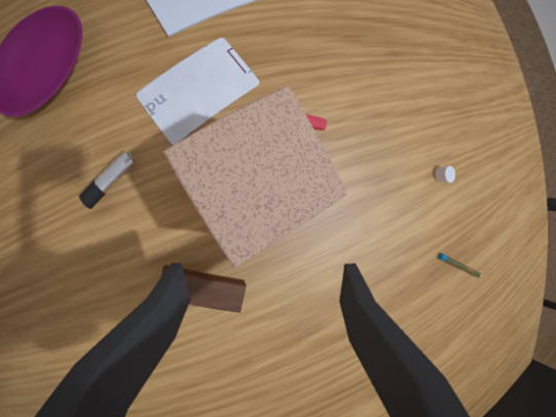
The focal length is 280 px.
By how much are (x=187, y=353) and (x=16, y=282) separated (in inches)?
6.76

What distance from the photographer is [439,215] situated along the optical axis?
266 mm

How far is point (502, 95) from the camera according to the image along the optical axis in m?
0.299

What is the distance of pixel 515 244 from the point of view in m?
0.325

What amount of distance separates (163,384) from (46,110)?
26.1cm

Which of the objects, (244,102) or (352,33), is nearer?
(244,102)

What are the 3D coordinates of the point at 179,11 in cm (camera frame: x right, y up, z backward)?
(-8.4, 16.6, -18.1)

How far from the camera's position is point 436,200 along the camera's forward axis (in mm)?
264

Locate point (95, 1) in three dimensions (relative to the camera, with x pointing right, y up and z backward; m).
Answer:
(-0.167, 0.189, -0.161)

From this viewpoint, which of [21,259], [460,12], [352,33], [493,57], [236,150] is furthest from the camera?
[493,57]

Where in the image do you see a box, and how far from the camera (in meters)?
(256, 174), 0.114 meters

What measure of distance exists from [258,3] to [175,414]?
15.65 inches

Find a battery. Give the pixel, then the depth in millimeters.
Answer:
[107, 179], 170 millimeters

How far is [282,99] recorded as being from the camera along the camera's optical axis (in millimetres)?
115

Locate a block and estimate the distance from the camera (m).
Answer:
(214,291), 0.195 m

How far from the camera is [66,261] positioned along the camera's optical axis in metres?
0.175

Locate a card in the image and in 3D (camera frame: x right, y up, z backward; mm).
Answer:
(197, 90), at (-63, 92, -194)

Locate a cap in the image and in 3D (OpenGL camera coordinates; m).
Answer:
(445,174), at (0.173, 0.035, -0.247)

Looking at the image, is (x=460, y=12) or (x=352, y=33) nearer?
(x=352, y=33)

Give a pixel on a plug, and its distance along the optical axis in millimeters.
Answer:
(317, 122), 214 millimeters

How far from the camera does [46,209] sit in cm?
16.8

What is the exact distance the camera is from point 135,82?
0.595ft

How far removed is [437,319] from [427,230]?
120 mm
